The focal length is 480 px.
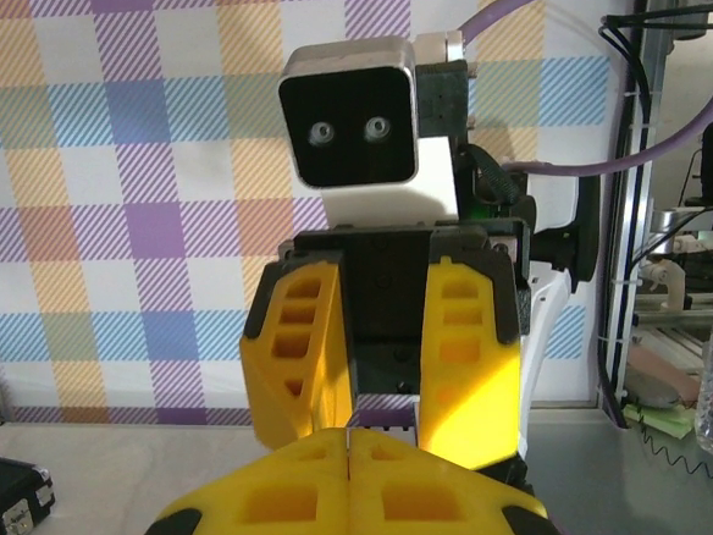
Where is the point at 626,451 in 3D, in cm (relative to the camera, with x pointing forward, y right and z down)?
(64.0, 36.2, 24.6)

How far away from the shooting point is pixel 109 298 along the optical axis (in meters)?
0.772

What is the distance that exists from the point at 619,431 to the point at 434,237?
0.671 m

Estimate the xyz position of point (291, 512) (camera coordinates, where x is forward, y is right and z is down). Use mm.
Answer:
(72, -10, 38)

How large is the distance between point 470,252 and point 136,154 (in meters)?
0.683

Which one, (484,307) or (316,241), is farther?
(316,241)

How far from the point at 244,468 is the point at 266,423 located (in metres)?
0.051

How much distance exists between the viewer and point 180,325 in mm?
778

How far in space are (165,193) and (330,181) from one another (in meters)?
0.627

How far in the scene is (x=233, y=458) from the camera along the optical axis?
0.654 m

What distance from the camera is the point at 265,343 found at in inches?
5.31

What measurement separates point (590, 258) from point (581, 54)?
31.9cm

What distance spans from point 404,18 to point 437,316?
62.4cm

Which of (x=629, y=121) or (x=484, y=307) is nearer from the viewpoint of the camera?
(x=484, y=307)

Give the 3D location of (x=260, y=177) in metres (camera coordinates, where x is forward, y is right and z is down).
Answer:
(0.710, -0.142, -0.133)

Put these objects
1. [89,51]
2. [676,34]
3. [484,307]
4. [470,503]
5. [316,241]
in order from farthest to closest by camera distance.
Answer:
[89,51], [676,34], [316,241], [484,307], [470,503]

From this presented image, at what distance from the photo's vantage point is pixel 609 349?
713 millimetres

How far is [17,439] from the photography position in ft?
2.324

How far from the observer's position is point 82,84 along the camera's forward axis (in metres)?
0.685

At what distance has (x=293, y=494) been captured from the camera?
0.234ft

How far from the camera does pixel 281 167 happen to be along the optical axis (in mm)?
705

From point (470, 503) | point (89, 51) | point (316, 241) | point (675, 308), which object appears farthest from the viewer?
point (675, 308)

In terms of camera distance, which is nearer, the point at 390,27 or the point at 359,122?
the point at 359,122
